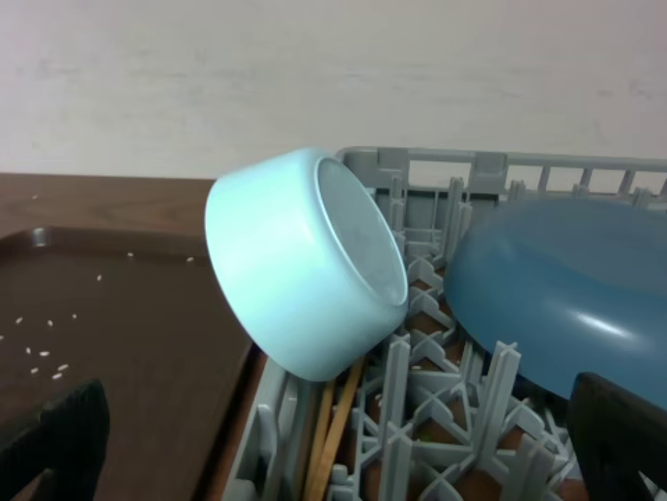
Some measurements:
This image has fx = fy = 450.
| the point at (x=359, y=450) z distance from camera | 25.8 cm. |
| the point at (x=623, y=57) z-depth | 51.5 cm. |
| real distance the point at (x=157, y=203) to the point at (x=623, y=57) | 58.5 cm. |
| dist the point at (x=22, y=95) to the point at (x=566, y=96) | 69.6 cm. |
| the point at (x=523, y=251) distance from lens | 26.6 cm. |
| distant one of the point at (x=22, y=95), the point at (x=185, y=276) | The point at (x=22, y=95). |
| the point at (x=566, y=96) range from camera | 54.1 cm. |
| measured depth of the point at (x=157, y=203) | 56.8 cm. |
